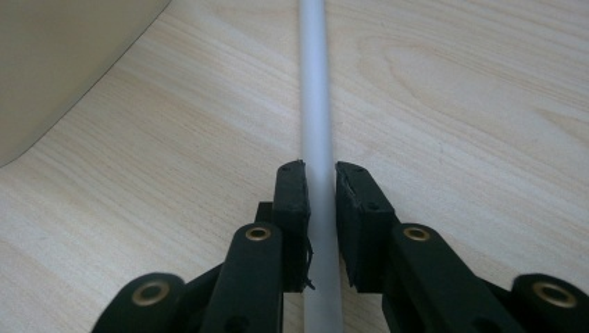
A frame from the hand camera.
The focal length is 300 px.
Prompt: Along the viewing direction, how far away is the surface at <414, 167>? Tell me briefly.
Response: Roughly 11.9 centimetres.

Prompt: What's the camera depth reading for the white straw at <316, 90>? Tell me briefly.
Response: Its depth is about 12.5 centimetres.

Prompt: So how far away from us is the surface at <249, 312> in this picture? Tell me briefly.
Response: The surface at <249, 312> sits about 4.9 centimetres away.

Prompt: Would you say the surface at <115, 36> sits under 30 centimetres away from the camera? (yes/no)
Response: yes

Prompt: Quick sanity check: the surface at <221, 106> more than 24 centimetres out from the camera? (yes/no)
Response: no

Prompt: What depth would a depth sensor at the camera report for the surface at <115, 174>? Tell me briefly.
Response: 12.1 centimetres.

Prompt: please estimate depth for the surface at <113, 185>
Tell me briefly.
Response: Approximately 11.9 centimetres.

Prompt: Next, the distance between the white straw at <316, 90> and the surface at <457, 89>. Tell me briefly.
Response: Close to 6.4 centimetres.

